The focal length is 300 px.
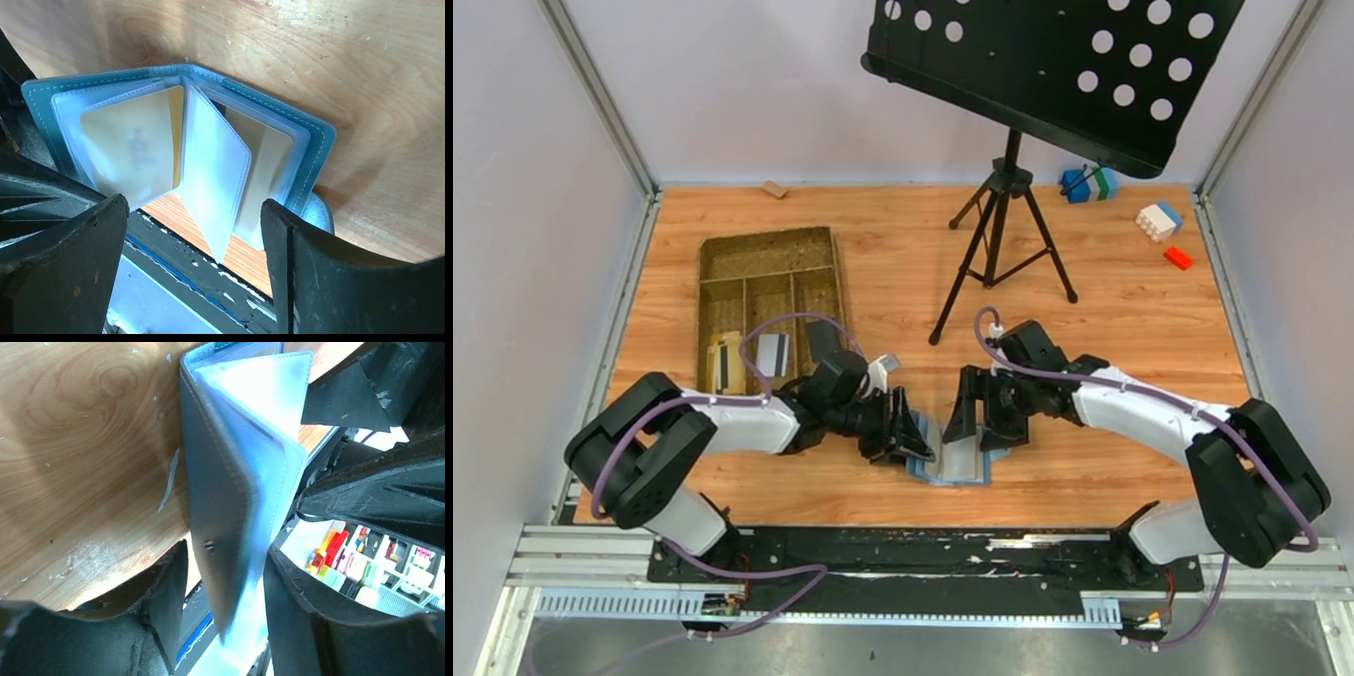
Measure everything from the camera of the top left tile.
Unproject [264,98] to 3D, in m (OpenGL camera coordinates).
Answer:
(0.019, 0.031, -0.136)

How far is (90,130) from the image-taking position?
0.445 feet

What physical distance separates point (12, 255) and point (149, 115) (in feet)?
0.29

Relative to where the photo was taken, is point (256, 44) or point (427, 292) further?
point (256, 44)

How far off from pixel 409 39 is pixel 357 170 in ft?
0.18

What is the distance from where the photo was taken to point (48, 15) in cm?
20.1

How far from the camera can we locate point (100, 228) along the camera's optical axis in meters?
0.11

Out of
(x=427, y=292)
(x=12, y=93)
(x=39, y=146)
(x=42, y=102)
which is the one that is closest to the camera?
(x=427, y=292)

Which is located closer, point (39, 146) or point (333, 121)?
point (333, 121)

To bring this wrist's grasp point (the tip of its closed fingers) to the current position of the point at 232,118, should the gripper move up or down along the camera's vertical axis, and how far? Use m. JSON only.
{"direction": "up", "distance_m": 0.039}

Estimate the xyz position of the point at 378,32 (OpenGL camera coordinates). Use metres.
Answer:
(0.052, 0.045, -0.102)

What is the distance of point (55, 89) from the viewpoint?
0.12 metres

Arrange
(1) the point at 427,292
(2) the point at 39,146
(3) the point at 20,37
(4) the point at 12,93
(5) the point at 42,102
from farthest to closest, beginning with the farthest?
(3) the point at 20,37 > (2) the point at 39,146 > (4) the point at 12,93 > (5) the point at 42,102 > (1) the point at 427,292

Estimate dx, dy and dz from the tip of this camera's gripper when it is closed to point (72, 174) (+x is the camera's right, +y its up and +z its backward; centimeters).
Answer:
(-6.6, 1.3, -0.7)

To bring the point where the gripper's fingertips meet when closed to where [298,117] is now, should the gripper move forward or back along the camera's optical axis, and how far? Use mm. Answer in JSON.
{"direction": "back", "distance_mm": 18}

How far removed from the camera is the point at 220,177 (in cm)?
14.9

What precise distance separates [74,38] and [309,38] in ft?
0.54

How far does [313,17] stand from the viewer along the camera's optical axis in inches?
4.32

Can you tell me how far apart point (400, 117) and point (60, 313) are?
129 millimetres

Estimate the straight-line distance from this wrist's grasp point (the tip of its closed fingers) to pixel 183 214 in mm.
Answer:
99

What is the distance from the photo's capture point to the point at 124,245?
360mm

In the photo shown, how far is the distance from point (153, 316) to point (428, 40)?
1.644 ft

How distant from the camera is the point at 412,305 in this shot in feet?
0.15

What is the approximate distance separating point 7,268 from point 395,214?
143mm

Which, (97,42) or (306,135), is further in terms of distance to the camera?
(97,42)

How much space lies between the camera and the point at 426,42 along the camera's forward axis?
0.10m

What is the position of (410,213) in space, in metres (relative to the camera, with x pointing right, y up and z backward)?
(0.080, -0.020, -0.131)
